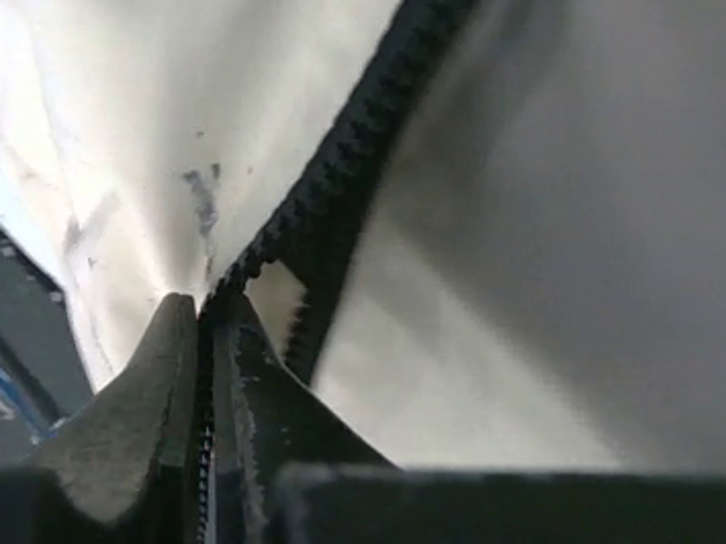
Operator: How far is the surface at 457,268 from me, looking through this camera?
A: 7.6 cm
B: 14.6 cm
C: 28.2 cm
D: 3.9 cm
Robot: B
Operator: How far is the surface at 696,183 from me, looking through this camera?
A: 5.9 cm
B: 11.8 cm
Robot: B
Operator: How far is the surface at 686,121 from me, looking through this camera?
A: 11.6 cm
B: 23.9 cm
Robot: A
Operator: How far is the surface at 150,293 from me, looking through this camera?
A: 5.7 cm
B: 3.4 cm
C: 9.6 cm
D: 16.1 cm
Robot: D
